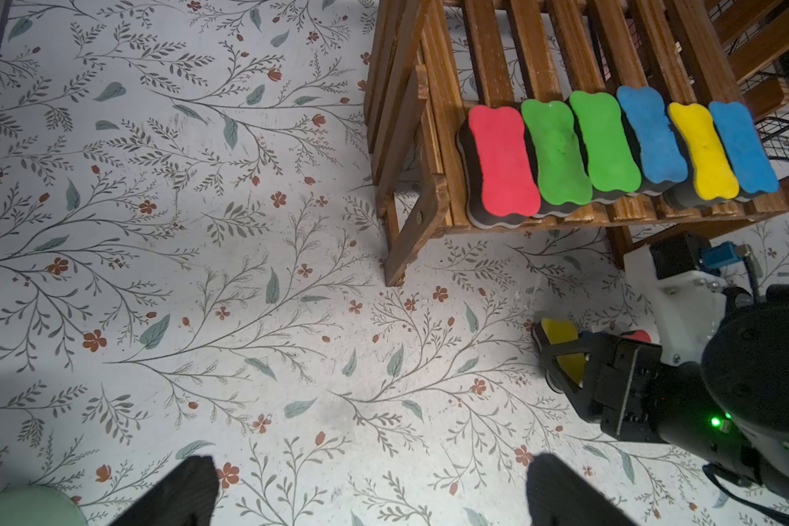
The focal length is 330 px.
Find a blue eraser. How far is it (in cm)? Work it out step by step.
Location: (640, 102)
Opposite edges: (637, 89), (669, 181)
Size in the image = √((669 − 637)² + (181 − 89)²) = 97 px
Actual size ≈ 6.5 cm
Distance = focal length × actual size / size in the image = 330 × 6.5 / 97 = 22.1 cm
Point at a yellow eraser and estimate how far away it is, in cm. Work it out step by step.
Location: (713, 176)
Opposite edges: (688, 105), (720, 197)
Size in the image = √((720 − 688)² + (197 − 105)²) = 97 px
Actual size ≈ 6.6 cm
Distance = focal length × actual size / size in the image = 330 × 6.6 / 97 = 22.5 cm
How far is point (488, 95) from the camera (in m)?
0.237
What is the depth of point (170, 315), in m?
0.310
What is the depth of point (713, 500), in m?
0.342
